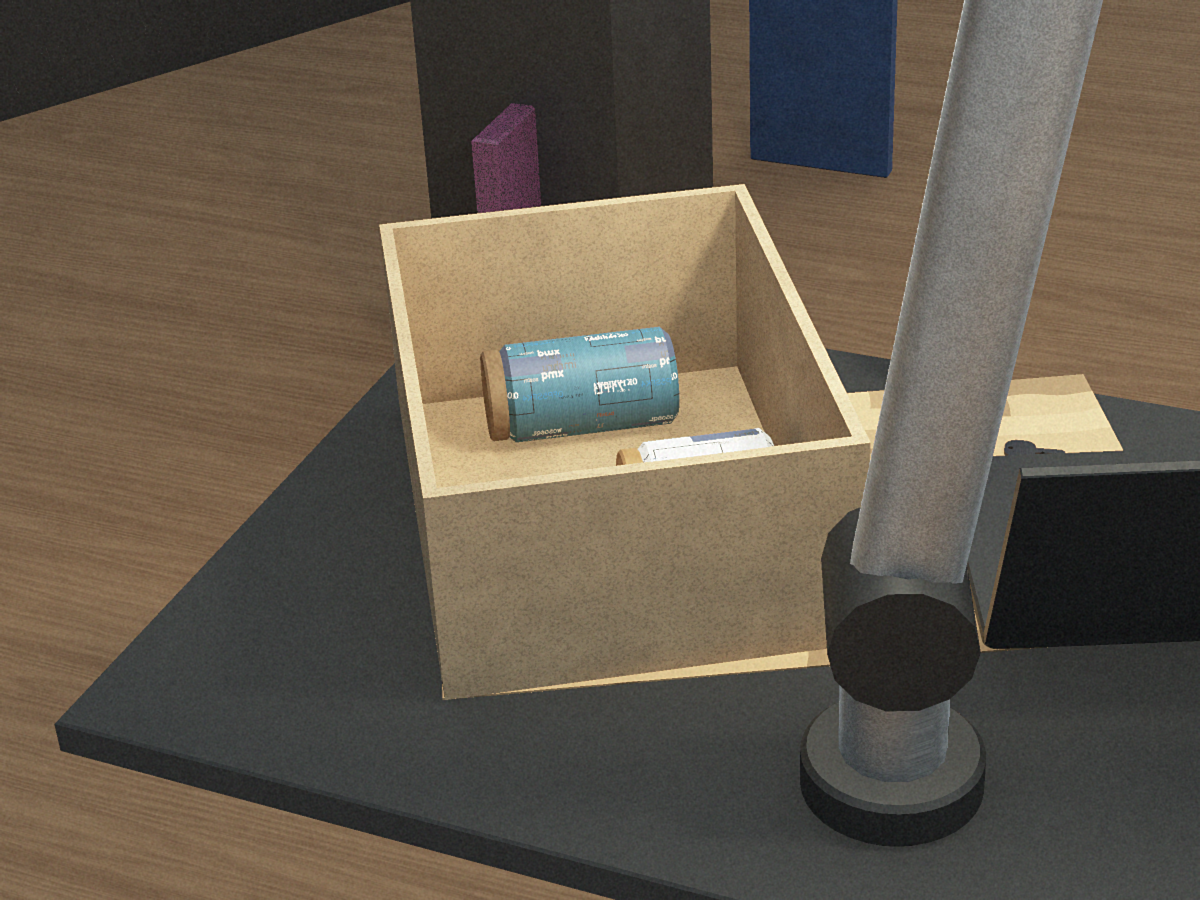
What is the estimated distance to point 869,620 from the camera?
4.230 ft

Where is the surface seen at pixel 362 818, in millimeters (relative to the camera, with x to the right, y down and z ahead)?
(-157, 244, 1442)

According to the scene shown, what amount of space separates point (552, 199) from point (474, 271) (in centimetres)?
129.2

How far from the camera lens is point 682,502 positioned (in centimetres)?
145.8

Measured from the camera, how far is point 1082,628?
1516mm

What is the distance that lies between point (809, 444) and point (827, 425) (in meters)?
0.08

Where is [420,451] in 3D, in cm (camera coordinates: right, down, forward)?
(-12.1, 0.1, 147.1)

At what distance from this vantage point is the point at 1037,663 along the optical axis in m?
1.52

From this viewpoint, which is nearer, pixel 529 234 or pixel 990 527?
pixel 990 527

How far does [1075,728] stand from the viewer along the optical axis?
1465mm

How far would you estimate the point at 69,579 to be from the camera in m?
3.00

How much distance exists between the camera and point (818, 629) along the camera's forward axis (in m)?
1.53

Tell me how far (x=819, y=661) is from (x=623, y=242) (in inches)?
16.93

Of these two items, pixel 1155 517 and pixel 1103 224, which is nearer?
pixel 1155 517

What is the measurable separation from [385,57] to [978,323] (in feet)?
11.32

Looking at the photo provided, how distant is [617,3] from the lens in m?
2.88

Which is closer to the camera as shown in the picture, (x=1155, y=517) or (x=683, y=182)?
(x=1155, y=517)
